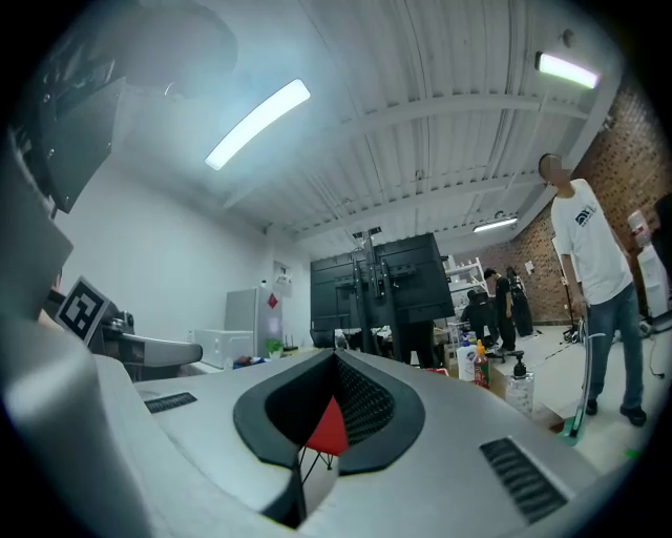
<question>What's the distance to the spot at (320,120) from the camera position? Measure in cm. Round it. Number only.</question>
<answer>138</answer>
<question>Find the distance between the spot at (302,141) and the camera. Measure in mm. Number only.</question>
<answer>1596</answer>
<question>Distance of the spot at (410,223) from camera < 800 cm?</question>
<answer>yes</answer>
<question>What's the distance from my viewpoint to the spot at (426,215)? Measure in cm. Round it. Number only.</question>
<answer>314</answer>
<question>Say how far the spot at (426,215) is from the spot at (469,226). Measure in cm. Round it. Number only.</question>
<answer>163</answer>
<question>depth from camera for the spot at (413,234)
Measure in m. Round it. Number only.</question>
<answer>3.91</answer>
